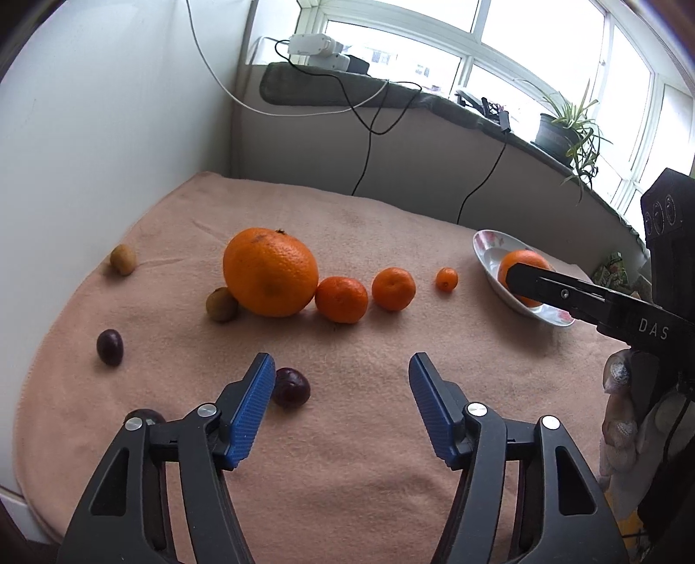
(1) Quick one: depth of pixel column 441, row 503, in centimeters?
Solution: 11.4
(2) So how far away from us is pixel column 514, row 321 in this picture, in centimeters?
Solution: 25.7
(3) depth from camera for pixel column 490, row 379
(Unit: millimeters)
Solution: 192
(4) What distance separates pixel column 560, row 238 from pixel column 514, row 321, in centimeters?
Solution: 57.4
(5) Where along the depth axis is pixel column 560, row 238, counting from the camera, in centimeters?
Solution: 57.8
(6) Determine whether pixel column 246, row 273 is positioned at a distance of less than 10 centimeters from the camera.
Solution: No.
